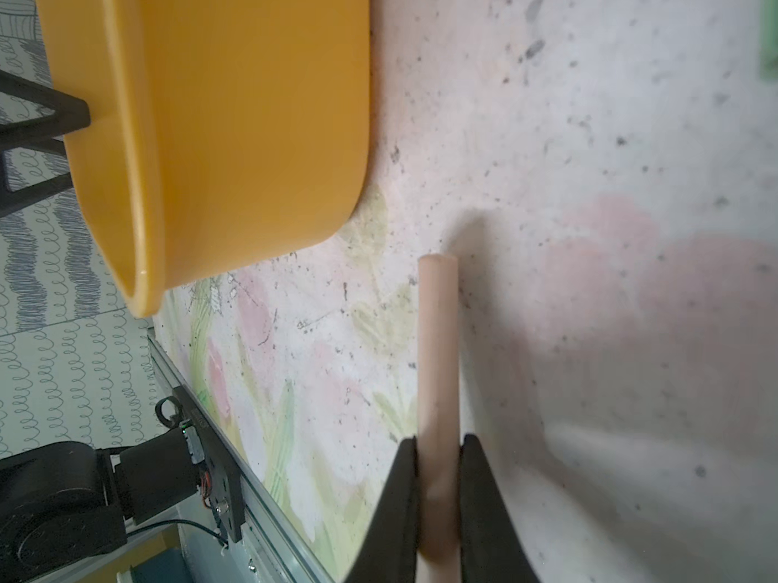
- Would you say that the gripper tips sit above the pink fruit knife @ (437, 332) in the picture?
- No
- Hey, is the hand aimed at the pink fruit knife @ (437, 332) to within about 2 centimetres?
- No
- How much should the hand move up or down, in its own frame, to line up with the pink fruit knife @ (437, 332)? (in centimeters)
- Up 3.2 centimetres
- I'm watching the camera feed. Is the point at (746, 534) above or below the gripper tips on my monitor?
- Below
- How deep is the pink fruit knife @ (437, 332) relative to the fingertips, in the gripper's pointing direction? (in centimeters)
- 0.7 centimetres
